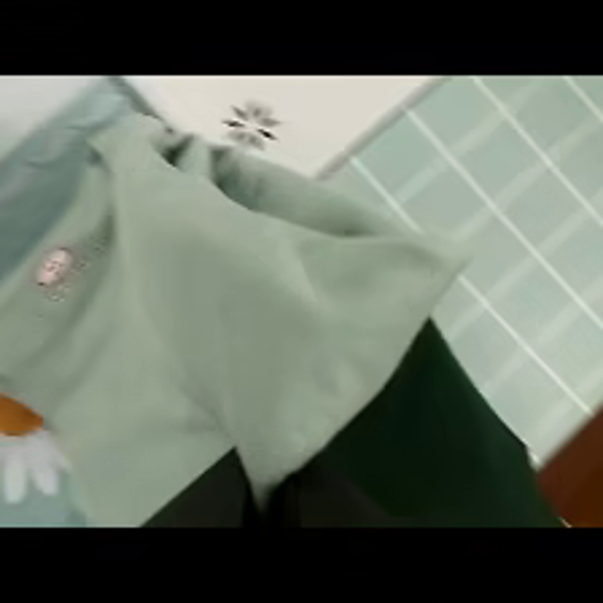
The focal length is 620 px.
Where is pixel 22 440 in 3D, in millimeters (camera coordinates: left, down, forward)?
(156, 68, 403)

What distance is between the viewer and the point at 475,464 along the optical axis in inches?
17.81

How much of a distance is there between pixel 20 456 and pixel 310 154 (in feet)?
0.944

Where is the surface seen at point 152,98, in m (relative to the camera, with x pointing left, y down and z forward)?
(0.078, -0.168, 0.438)

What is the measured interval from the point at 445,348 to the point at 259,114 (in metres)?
0.217

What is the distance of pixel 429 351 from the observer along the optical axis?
1.483 feet

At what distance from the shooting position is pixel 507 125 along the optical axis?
46.6 centimetres

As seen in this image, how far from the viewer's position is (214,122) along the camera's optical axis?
440 millimetres

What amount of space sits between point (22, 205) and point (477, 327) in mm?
330

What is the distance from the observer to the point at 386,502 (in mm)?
444

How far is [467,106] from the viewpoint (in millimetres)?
464

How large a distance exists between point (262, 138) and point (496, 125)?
0.178 meters

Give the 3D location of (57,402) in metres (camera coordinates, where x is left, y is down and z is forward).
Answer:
(0.128, 0.042, 0.388)

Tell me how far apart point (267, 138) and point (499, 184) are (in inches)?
6.94

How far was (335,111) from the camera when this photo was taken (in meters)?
0.451

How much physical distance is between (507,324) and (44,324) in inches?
12.82

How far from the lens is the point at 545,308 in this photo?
18.12 inches

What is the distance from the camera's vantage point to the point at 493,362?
455 millimetres
